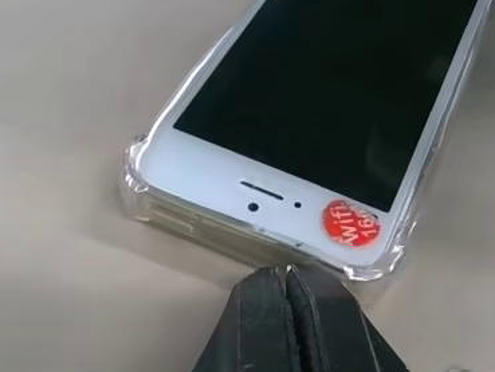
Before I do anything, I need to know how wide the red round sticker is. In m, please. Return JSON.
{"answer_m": 0.011}
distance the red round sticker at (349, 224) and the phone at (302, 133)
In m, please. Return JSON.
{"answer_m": 0.026}
